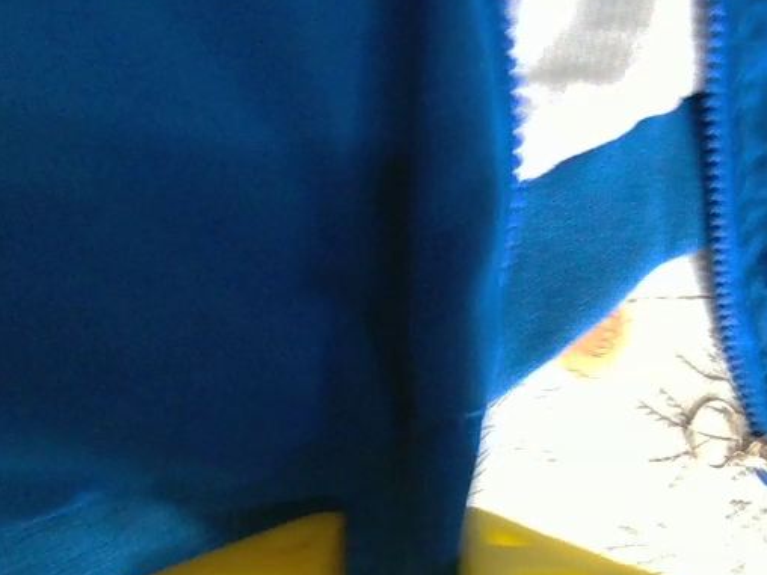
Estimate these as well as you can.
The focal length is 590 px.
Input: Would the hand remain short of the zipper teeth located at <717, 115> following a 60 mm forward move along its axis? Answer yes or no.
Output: Yes.
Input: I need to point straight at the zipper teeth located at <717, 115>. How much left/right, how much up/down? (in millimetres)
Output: 82 to the right / 55 up
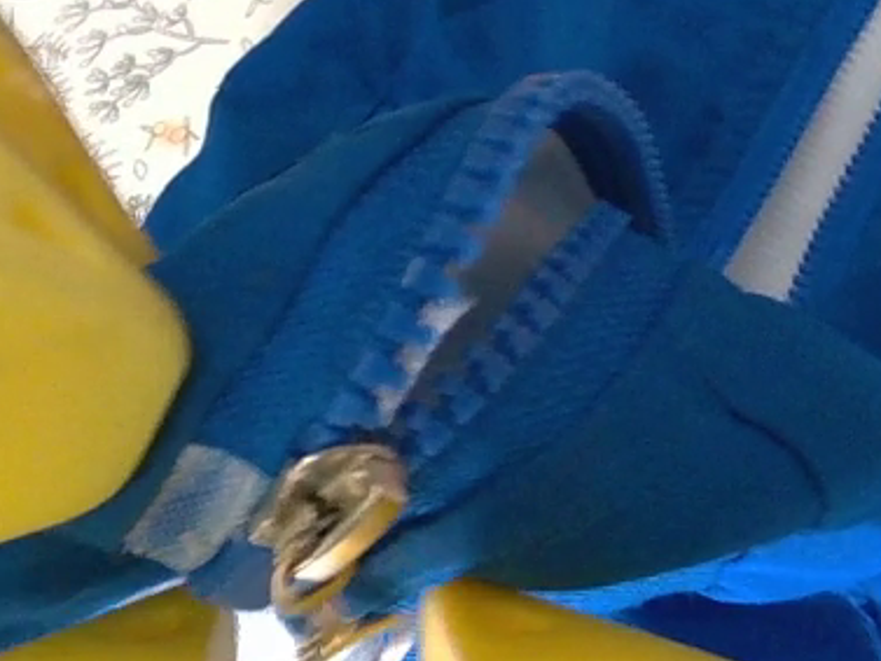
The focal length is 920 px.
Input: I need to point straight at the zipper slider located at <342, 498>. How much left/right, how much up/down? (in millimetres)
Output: 0 to the right / 28 up
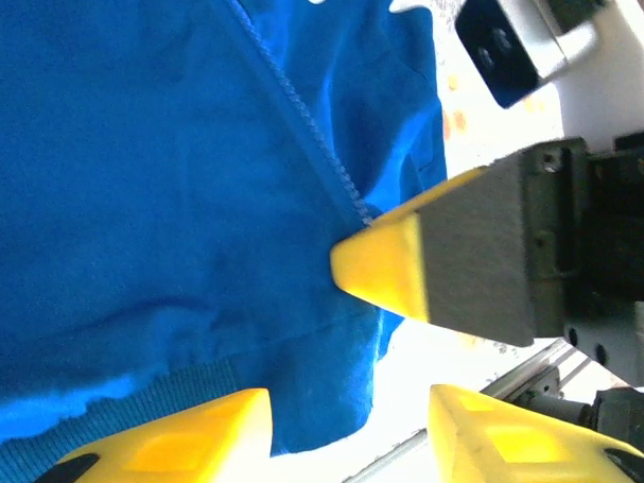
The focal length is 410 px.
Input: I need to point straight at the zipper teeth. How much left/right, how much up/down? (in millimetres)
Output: 5 to the right / 19 up
